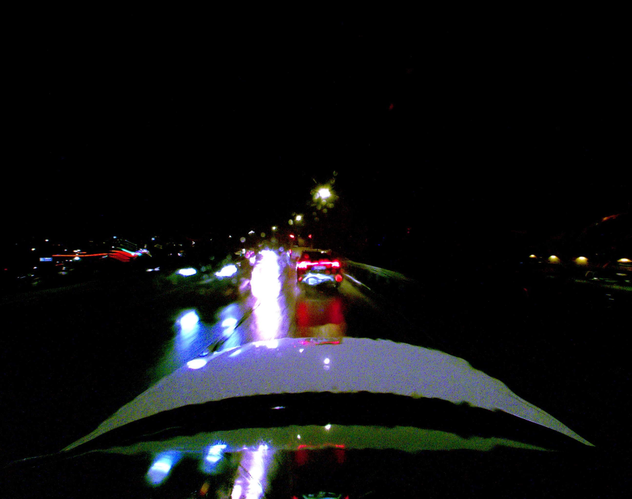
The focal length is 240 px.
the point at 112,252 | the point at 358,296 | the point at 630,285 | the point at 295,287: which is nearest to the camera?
the point at 630,285

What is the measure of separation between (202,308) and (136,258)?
21.8 ft

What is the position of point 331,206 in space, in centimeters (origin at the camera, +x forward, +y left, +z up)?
(3845, -179, 659)

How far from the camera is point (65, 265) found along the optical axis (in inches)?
337

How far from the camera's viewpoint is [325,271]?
833cm

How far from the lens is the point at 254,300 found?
23.6 feet

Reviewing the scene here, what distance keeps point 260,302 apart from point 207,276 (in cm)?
263

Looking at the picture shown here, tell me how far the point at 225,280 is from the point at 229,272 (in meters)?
0.43

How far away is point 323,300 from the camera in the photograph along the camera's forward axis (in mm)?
8163

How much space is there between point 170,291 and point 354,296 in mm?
6879

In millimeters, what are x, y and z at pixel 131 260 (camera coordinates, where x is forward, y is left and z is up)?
(11801, 9428, -590)

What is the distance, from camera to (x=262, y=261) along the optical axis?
890 inches

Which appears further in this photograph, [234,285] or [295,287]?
[234,285]

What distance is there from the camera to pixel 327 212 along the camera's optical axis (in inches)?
1533

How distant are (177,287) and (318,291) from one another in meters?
6.25

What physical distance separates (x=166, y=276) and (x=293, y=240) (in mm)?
15680

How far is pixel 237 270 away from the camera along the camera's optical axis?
924 centimetres

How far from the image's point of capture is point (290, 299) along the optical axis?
7.43m

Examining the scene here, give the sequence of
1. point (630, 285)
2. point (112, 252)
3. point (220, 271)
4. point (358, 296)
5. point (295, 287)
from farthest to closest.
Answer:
point (112, 252) > point (220, 271) > point (295, 287) > point (358, 296) > point (630, 285)

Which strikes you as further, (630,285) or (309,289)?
(309,289)

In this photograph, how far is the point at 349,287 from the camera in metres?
8.70

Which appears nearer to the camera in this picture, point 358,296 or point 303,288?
point 358,296

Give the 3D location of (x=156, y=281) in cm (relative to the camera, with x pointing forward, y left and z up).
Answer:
(917, 637, -129)
